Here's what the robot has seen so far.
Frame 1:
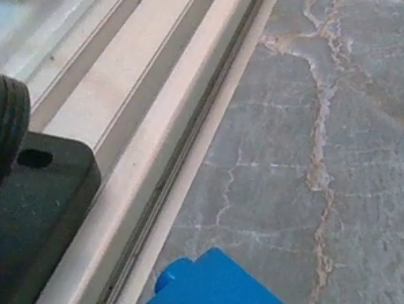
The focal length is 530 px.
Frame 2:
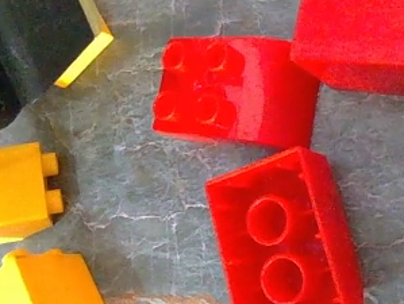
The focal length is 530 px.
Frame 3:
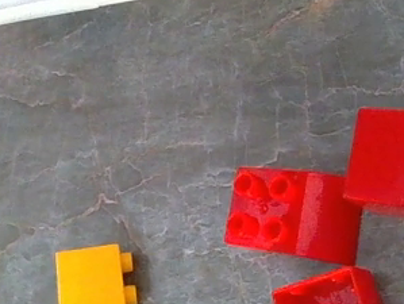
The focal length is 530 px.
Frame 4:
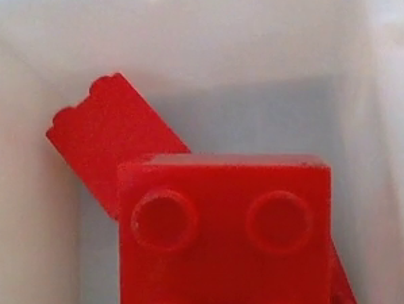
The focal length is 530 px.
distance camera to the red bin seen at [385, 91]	114 mm
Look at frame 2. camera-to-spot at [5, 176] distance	208 mm
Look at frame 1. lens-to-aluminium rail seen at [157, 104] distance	175 mm
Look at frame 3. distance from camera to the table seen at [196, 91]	266 mm
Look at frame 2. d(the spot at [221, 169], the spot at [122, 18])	81 mm
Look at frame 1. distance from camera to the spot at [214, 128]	167 mm
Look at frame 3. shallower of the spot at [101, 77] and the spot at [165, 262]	the spot at [165, 262]
